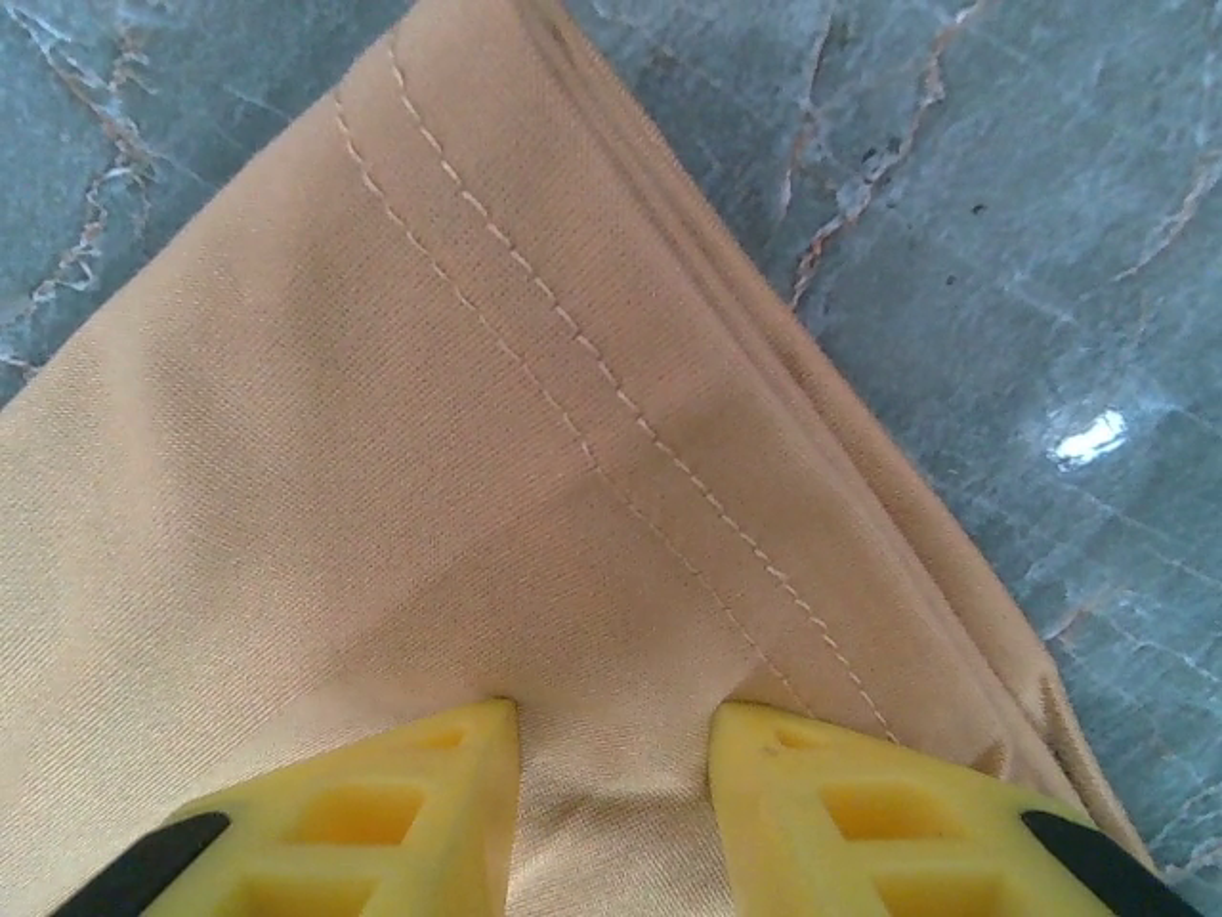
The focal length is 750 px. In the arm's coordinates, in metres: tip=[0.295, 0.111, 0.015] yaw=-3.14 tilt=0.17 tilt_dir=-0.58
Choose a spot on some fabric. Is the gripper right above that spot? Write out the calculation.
Fabric: pixel (455, 421)
Spot straight below the gripper: (621, 733)
Offset right in the picture: about -0.017 m
Offset up in the picture: about 0.042 m
Picture right, in the arm's axes = (cos(yaw), sin(yaw)) = (cos(-3.14), sin(-3.14)) = (-1.000, -0.002)
Picture up, in the arm's axes = (-sin(yaw), cos(yaw)) = (0.002, -1.000)
Move = offset right * picture right + offset up * picture up = -0.017 * (-1.000, -0.002) + 0.042 * (0.002, -1.000) = (0.017, -0.042) m
New position = tip + move = (0.295, 0.111) + (0.017, -0.042) = (0.312, 0.069) m
Length of the move = sqrt(0.017^2 + (-0.042)^2) = 0.045 m
Lined up (within 0.02 m)? 0.045 >= 0.02, so no
